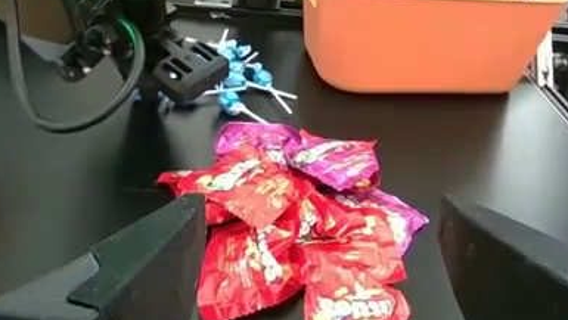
The longest visible dimension of the purple packet at x=337, y=161 is 7.2cm.
Measured from the camera, the purple packet at x=337, y=161 is 36.9cm away.
